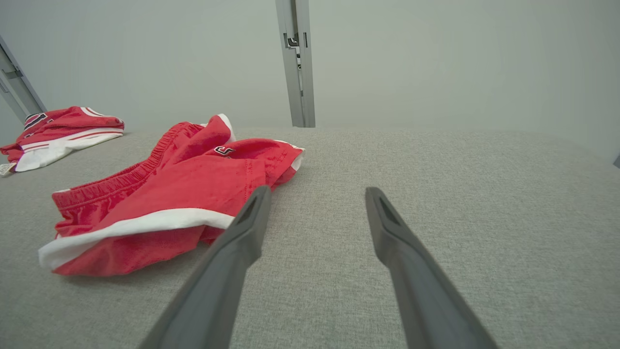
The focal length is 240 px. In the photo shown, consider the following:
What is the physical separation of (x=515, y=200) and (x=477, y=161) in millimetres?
79

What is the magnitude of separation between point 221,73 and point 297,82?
0.232m

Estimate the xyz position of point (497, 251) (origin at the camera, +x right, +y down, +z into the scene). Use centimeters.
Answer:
(15.8, 6.5, 19.9)

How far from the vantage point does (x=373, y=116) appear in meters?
0.711

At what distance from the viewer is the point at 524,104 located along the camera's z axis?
62.4 cm

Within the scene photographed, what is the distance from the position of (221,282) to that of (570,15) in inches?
33.46

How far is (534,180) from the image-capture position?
27.3 centimetres

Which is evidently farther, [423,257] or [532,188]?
[532,188]

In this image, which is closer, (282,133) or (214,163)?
(214,163)

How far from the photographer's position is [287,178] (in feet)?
0.918

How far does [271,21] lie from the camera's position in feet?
2.021

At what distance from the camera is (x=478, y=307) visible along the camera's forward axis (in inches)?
6.51

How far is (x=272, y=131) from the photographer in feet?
1.452

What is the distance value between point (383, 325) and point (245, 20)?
2.368 feet

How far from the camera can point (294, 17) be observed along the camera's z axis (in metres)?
0.606

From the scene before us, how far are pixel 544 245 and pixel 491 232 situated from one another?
41mm

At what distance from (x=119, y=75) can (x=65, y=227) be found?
2.532 ft

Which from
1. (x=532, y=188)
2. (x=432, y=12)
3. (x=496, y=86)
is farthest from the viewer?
(x=496, y=86)

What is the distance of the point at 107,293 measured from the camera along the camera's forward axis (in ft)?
0.643

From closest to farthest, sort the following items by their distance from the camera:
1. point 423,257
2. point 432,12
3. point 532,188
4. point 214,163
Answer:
point 423,257 < point 214,163 < point 532,188 < point 432,12

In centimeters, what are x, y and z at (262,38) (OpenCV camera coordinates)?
(-12.6, -36.8, 64.1)

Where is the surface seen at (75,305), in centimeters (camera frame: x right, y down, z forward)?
(-19.5, 11.0, 19.0)

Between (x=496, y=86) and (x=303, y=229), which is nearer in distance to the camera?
(x=303, y=229)
